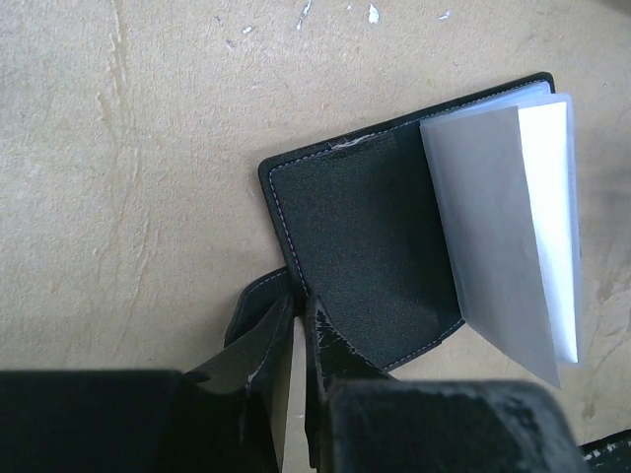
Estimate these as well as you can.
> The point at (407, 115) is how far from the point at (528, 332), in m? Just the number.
0.099
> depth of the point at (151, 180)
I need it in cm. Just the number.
12.9
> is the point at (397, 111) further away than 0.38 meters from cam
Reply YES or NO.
NO
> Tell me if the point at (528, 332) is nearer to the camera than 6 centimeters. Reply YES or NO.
NO
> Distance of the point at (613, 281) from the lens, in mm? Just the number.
241
